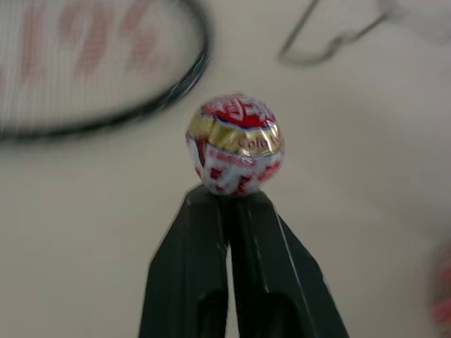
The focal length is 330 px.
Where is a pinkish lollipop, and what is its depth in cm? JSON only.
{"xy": [233, 145], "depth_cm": 7.6}
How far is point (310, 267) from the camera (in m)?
0.065
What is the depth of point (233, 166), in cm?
7.7
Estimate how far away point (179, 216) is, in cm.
7.6
